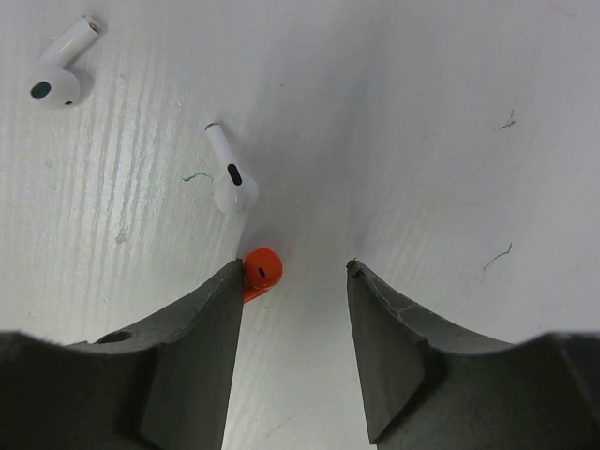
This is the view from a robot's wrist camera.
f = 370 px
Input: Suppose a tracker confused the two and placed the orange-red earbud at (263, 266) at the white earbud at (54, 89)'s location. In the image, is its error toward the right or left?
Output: left
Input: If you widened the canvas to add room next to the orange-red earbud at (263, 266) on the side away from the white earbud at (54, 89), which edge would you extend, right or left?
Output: right
